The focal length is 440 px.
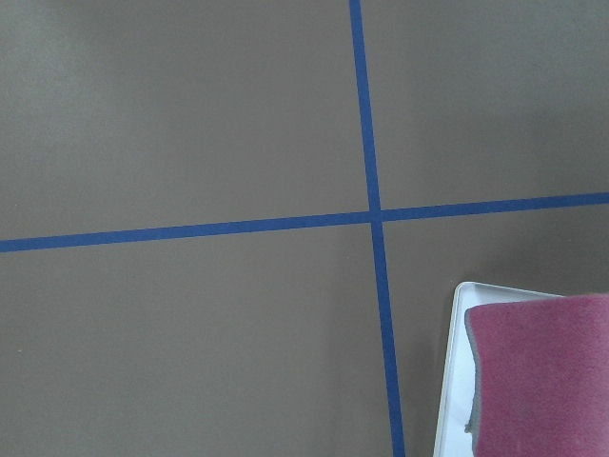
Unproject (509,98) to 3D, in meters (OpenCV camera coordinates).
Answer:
(0.184, -0.119, 0.397)

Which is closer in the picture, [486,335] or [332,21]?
[486,335]

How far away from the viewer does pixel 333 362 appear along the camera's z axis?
1.219 ft

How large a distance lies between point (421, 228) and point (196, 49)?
0.837ft

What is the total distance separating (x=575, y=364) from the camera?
24.4 centimetres

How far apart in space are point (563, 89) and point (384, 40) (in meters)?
0.168

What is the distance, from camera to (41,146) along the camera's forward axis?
384 mm

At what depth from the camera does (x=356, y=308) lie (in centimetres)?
37.6

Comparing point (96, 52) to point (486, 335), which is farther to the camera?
point (96, 52)

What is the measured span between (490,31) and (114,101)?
34.4 cm

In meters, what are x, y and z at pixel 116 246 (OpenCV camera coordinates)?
(-0.161, 0.013, 0.377)

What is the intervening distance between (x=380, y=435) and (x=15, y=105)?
0.423m

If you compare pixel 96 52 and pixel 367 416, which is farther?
pixel 96 52

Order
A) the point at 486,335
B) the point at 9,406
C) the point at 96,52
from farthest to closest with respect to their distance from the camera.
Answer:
the point at 96,52 → the point at 9,406 → the point at 486,335

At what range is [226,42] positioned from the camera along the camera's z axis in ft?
1.302

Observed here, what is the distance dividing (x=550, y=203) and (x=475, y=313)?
15.7cm

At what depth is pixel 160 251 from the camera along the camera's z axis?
378mm

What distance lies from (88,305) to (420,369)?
28.4 cm

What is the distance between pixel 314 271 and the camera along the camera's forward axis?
37.9cm

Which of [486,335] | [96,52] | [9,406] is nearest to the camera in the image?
[486,335]

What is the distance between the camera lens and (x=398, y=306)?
0.377 meters

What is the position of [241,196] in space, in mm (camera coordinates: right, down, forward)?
(-55, -30, 384)

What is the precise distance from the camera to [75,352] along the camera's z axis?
1.208ft
